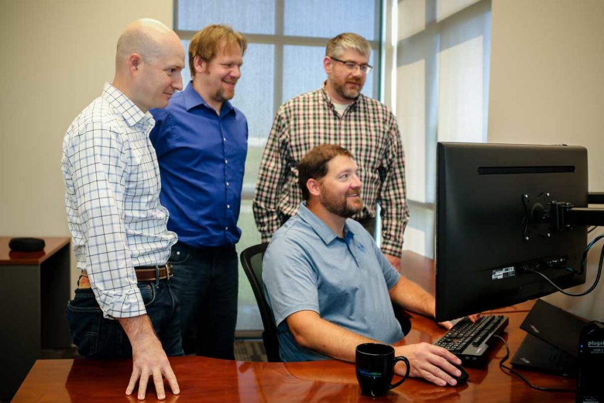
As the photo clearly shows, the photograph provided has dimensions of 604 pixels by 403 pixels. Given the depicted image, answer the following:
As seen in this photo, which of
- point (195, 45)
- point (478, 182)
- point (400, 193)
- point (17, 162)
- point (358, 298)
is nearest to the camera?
point (478, 182)

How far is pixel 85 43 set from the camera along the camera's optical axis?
148 inches

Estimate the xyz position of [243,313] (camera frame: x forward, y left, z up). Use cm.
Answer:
(438, 43, -82)

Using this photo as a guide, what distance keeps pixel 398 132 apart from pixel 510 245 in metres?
1.68

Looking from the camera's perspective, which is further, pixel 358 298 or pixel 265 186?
pixel 265 186

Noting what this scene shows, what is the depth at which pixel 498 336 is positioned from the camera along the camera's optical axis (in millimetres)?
1675

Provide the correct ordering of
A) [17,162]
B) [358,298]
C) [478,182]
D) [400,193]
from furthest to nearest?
[17,162] → [400,193] → [358,298] → [478,182]

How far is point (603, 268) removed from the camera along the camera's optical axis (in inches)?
73.6

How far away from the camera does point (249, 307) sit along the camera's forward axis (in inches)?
173

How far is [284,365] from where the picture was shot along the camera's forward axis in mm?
1500

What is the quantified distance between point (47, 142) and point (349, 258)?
2.60 m

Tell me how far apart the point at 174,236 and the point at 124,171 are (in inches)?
10.7

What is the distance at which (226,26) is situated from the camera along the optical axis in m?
2.45

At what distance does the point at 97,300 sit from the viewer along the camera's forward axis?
147 centimetres

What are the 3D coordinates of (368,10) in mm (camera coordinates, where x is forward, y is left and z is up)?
(4496, -498, 1434)

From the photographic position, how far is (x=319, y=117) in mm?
2807

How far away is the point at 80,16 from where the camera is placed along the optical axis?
3746mm

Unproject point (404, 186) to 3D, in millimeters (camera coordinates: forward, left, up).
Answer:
(2912, -497, 75)

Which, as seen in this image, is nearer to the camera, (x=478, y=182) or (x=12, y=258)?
(x=478, y=182)

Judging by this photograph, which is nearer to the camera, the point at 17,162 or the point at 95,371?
the point at 95,371

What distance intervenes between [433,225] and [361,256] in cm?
177

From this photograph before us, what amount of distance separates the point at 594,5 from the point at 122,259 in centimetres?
178

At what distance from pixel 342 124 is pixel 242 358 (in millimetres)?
1787
